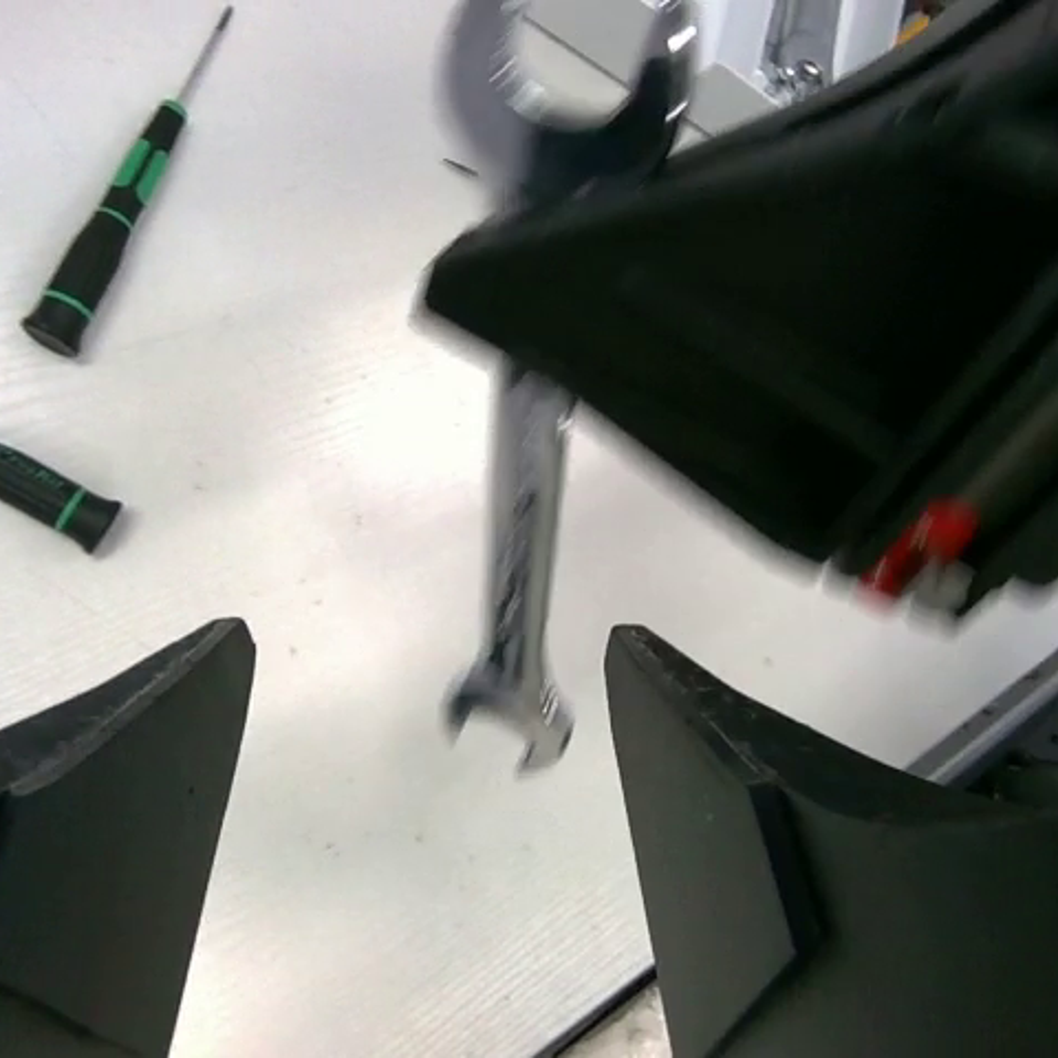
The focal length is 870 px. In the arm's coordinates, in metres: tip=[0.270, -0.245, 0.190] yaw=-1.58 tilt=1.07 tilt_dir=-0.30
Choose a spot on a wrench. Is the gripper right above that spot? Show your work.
Wrench: at (545, 159)
Going straight down, the gripper lands at: (221, 639)
Gap right in the image ≈ 0.007 m
Gap up in the image ≈ 0.076 m
Image right, in the arm's axes = (cos(yaw), sin(yaw)) = (cos(-1.58), sin(-1.58)) = (-0.009, -1.000)
Image up, in the arm's axes = (-sin(yaw), cos(yaw)) = (1.000, -0.009)
Move = gap right × image right + gap up × image up = 0.007 × (-0.009, -1.000) + 0.076 × (1.000, -0.009) = (0.076, -0.008) m
Goal = tip + move = (0.270, -0.245) + (0.076, -0.008) = (0.346, -0.253) m
Distance to move = √(0.076² + (-0.008)²) = 0.076 m
Lined up (within 0.02 m)? 0.076 ≥ 0.02, so no
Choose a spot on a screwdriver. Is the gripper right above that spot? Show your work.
Screwdriver: at (65, 309)
Going straight down, the gripper lands at: (221, 639)
Gap right in the image ≈ -0.056 m
Gap up in the image ≈ 0.102 m
Image right, in the arm's axes = (cos(yaw), sin(yaw)) = (cos(-1.58), sin(-1.58)) = (-0.009, -1.000)
Image up, in the arm's axes = (-sin(yaw), cos(yaw)) = (1.000, -0.009)
Move = gap right × image right + gap up × image up = -0.056 × (-0.009, -1.000) + 0.102 × (1.000, -0.009) = (0.103, 0.055) m
Goal = tip + move = (0.270, -0.245) + (0.103, 0.055) = (0.373, -0.190) m
Distance to move = √(0.103² + 0.055²) = 0.117 m
Lined up (within 0.02 m)? 0.117 ≥ 0.02, so no
